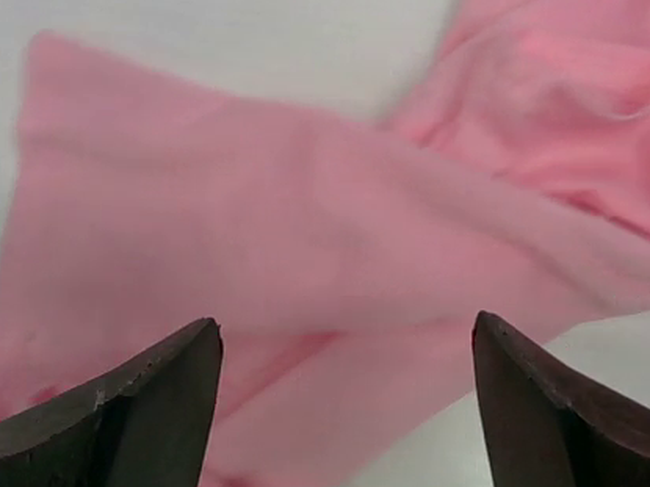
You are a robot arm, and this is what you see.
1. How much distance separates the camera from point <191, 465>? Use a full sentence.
Relative to the camera, point <191, 465> sits at a depth of 12.6 cm.
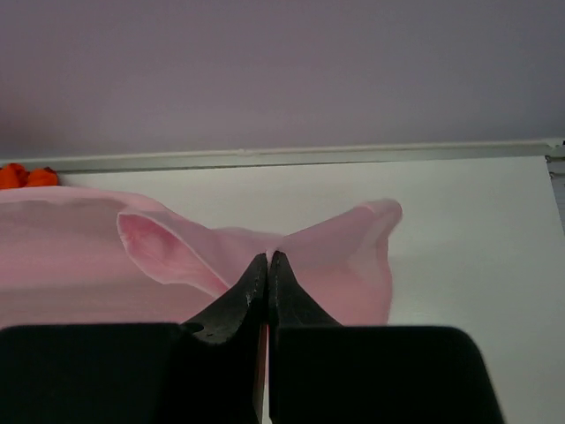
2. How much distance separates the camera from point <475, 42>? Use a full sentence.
Relative to the camera, point <475, 42> sits at a depth of 36.8 cm.
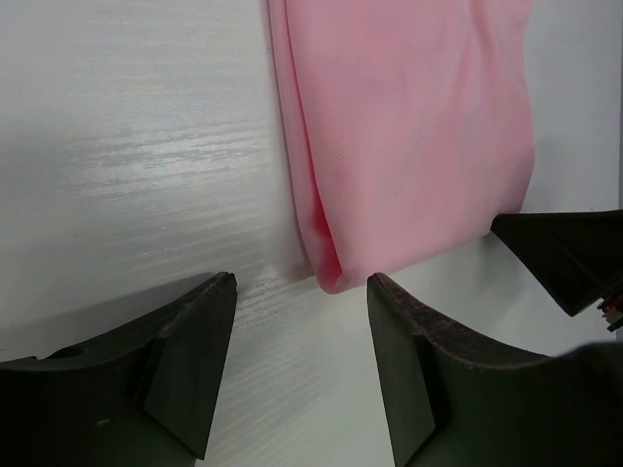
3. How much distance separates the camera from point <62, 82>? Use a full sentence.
Relative to the camera, point <62, 82> sits at a depth of 11.2 cm.
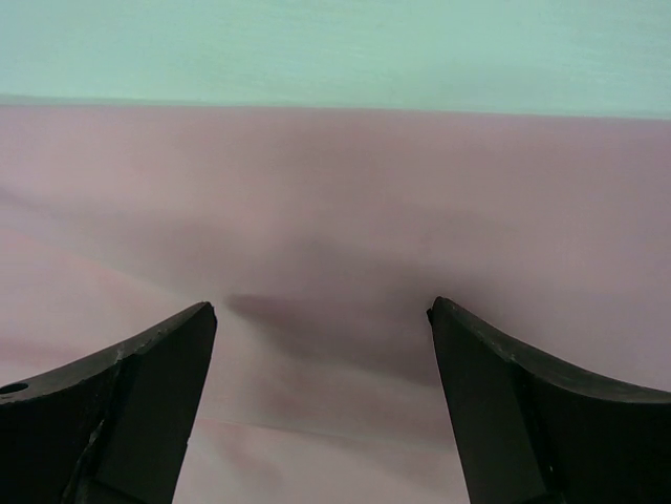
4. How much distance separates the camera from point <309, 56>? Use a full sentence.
Relative to the camera, point <309, 56> sits at a depth of 14.6 cm.
